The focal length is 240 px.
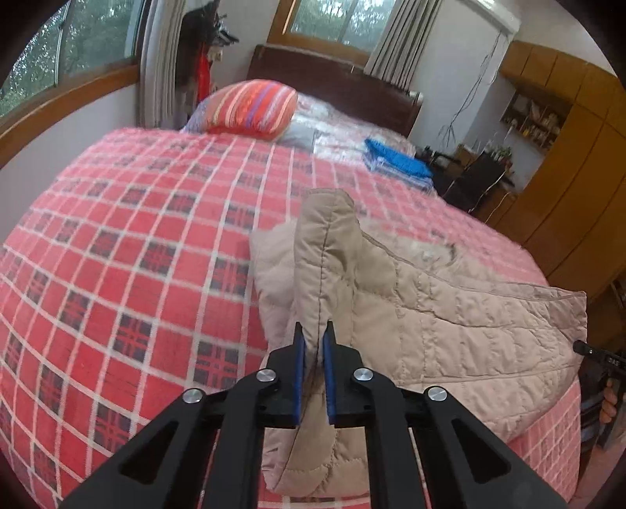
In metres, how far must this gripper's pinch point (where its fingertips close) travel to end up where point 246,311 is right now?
0.127

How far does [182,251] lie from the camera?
256 millimetres

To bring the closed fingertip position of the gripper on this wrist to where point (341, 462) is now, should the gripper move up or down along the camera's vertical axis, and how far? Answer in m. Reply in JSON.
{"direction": "down", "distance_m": 0.102}

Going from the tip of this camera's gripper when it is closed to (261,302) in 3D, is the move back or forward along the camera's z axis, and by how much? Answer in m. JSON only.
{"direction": "forward", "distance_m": 0.090}

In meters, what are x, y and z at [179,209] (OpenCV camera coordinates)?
(-0.186, -0.080, 0.295)

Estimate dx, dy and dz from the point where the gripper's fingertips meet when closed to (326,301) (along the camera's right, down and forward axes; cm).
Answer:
(0.8, -1.5, 0.6)

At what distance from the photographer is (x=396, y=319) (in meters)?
0.219

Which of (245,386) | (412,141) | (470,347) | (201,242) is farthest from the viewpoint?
(412,141)

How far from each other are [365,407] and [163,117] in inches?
76.10

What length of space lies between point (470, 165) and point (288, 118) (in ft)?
6.164

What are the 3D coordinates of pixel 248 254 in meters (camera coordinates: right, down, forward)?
(-0.077, -0.015, 0.283)

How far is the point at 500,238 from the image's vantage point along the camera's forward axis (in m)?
0.592

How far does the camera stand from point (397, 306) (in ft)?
0.747

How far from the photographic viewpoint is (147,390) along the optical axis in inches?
6.16

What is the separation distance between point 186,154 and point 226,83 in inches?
87.57

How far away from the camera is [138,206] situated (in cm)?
27.7

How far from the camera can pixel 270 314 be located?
8.22 inches

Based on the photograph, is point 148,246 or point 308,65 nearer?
point 148,246

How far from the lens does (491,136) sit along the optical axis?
76.34 inches

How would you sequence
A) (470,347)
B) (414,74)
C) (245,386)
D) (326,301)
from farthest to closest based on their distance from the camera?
(414,74) > (470,347) > (326,301) > (245,386)

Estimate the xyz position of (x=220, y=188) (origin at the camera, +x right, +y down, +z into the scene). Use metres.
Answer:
(-0.145, -0.125, 0.349)

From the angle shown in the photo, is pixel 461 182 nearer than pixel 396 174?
No

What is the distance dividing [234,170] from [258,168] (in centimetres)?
4.8

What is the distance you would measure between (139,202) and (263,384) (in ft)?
1.139

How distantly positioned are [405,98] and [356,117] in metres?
0.563

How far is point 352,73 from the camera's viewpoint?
1.724 metres
